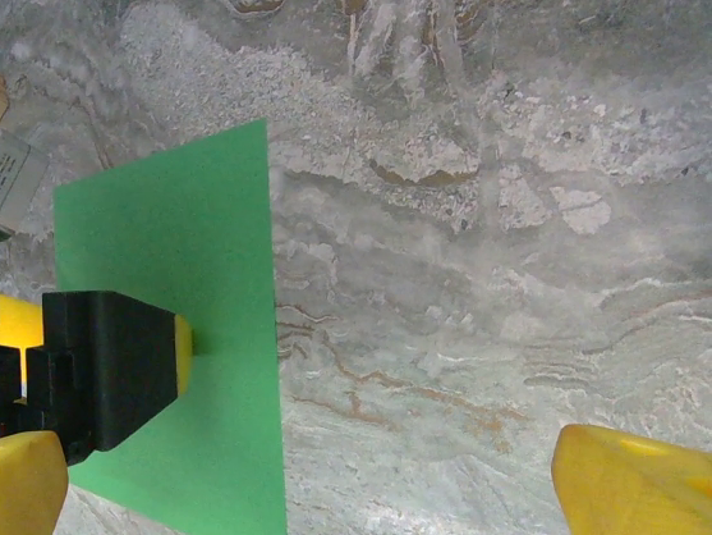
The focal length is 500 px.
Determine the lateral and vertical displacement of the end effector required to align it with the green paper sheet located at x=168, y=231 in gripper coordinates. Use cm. left by 7.1 centimeters, down by 2.3 centimeters
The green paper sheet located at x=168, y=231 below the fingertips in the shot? no
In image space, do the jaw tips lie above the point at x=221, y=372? no
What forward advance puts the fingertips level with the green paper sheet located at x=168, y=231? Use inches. 6.8 inches
